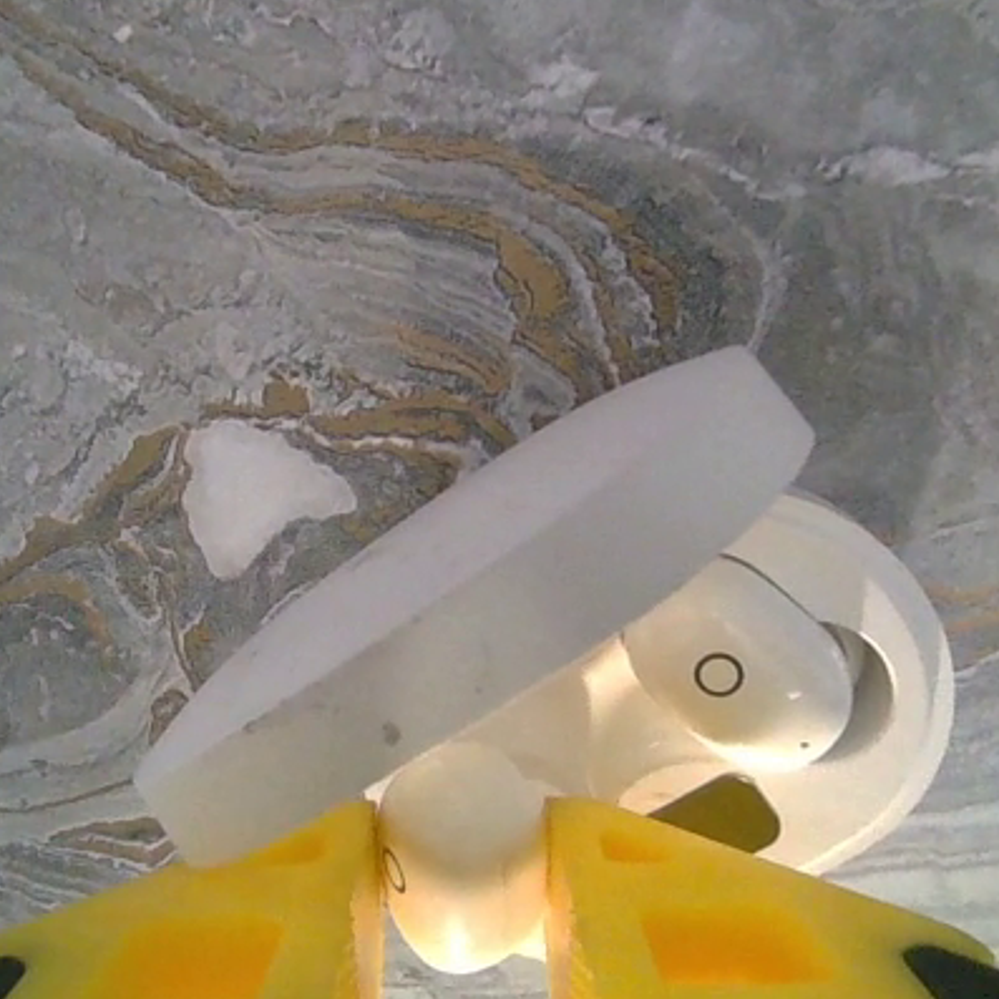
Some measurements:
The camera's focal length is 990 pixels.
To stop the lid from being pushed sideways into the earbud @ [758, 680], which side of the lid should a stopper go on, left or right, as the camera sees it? right
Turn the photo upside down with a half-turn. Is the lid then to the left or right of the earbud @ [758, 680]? right
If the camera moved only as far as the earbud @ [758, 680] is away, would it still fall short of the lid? no
